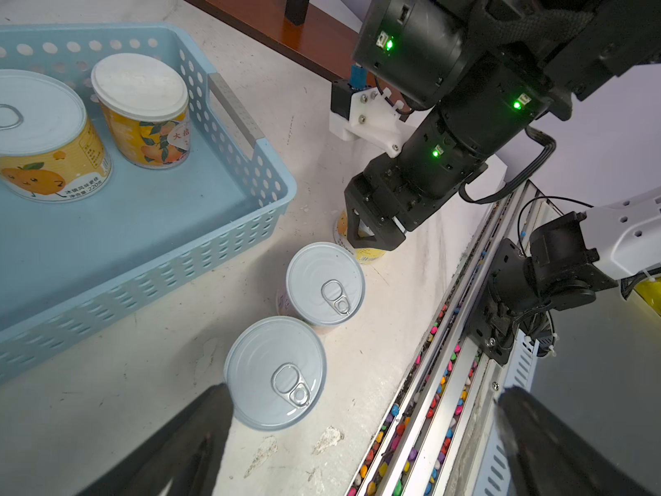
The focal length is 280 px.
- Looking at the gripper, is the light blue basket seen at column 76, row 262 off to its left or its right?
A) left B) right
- A
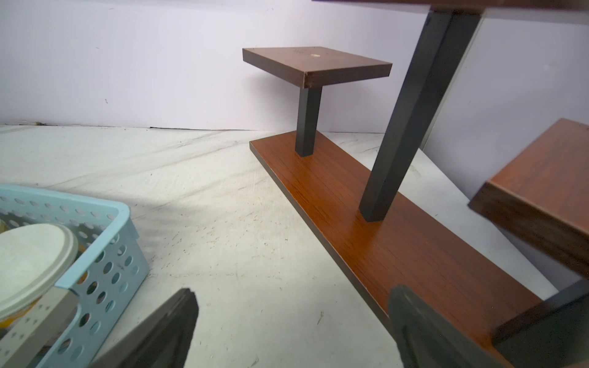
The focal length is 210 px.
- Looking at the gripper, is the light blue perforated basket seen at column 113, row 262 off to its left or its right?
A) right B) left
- B
